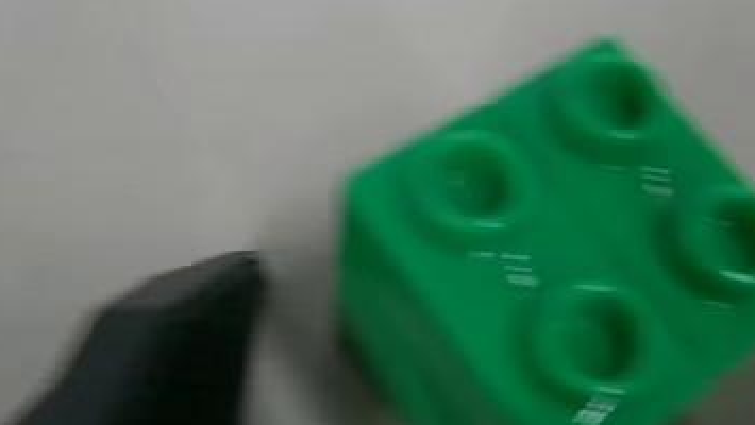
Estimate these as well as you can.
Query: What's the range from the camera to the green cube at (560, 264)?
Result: 0.079 metres
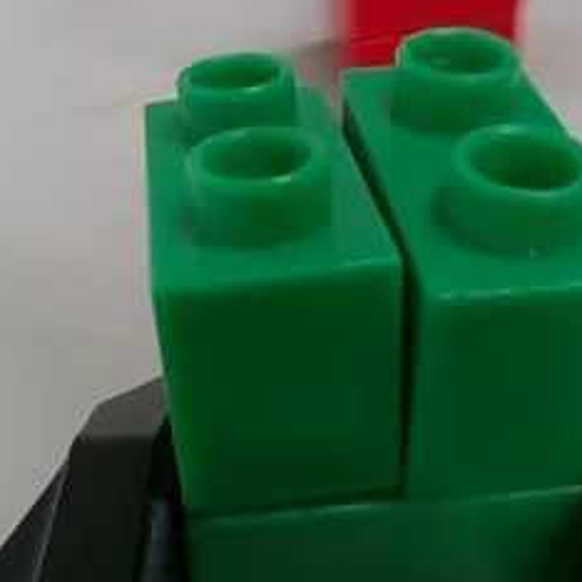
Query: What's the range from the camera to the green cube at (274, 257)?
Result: 0.067 metres
